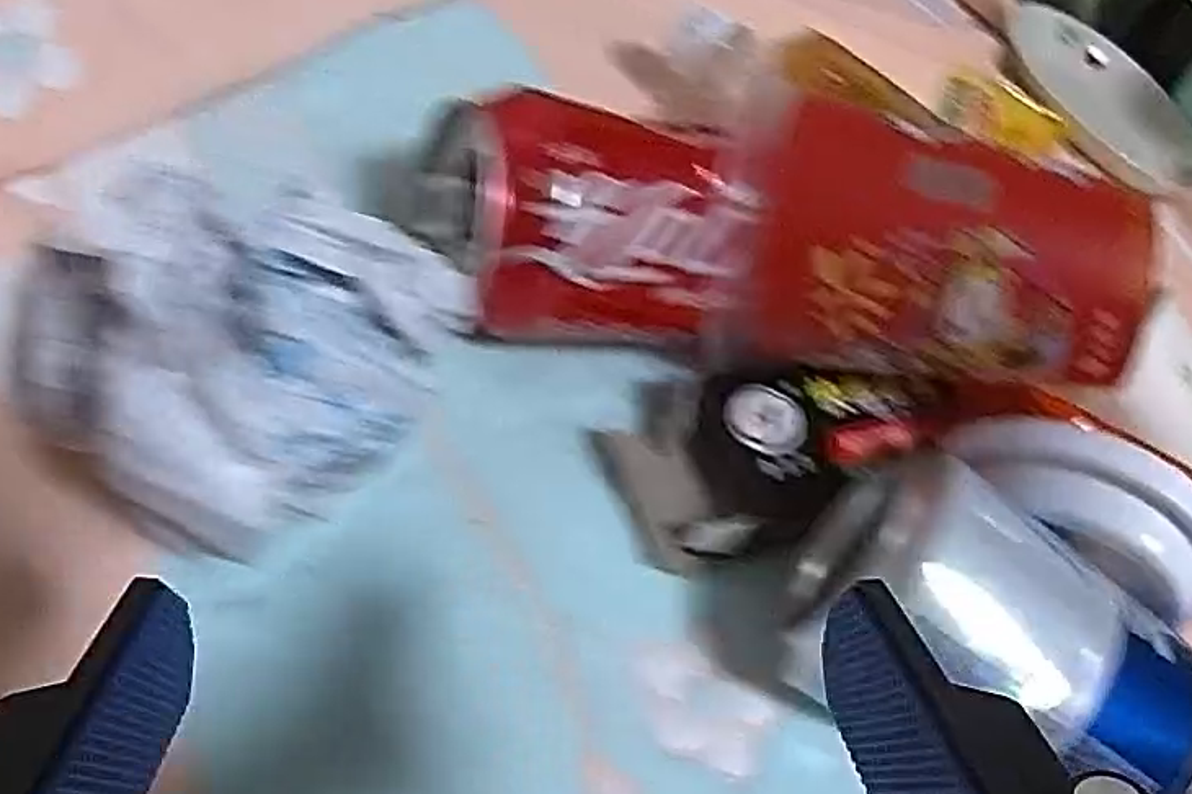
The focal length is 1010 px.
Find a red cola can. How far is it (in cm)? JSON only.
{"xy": [585, 223], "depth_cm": 23.1}
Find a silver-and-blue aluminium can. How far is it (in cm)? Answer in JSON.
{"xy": [1003, 605], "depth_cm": 18.9}
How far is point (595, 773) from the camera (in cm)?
20.0
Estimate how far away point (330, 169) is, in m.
0.292
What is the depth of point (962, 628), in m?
0.187
